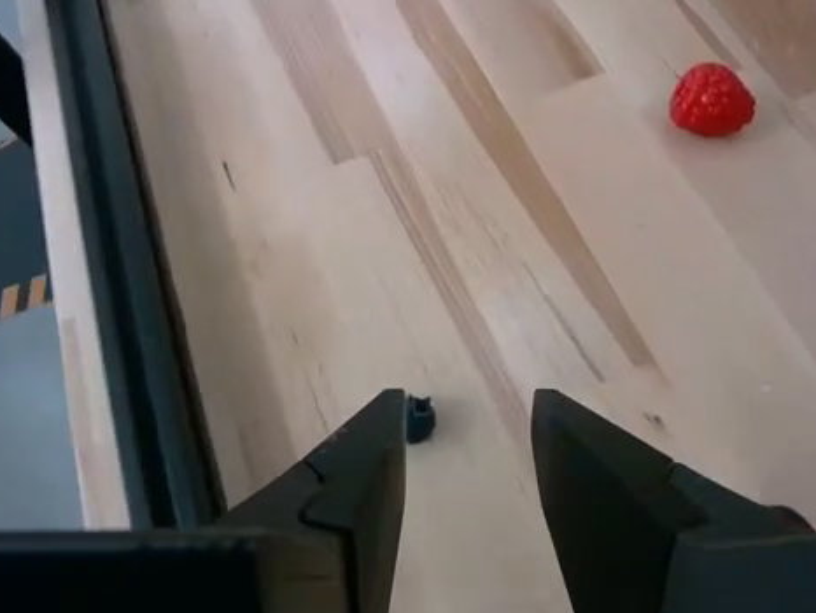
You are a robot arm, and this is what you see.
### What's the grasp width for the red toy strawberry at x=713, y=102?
Approx. 2.7 cm

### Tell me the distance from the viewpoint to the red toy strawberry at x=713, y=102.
Approx. 19.5 cm

